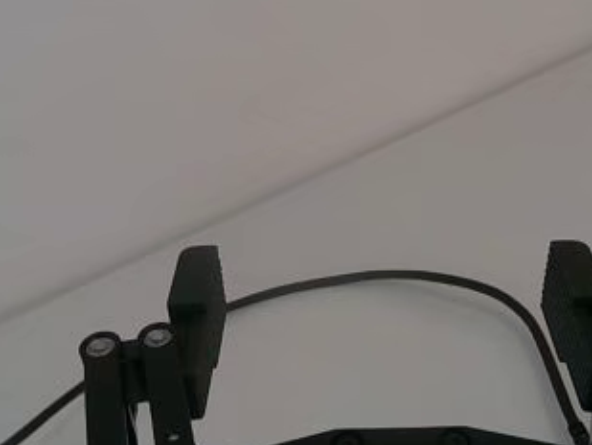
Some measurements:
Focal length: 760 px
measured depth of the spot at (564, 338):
15.3 cm
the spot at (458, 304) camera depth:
34.3 cm
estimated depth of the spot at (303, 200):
44.4 cm
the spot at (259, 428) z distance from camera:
30.2 cm
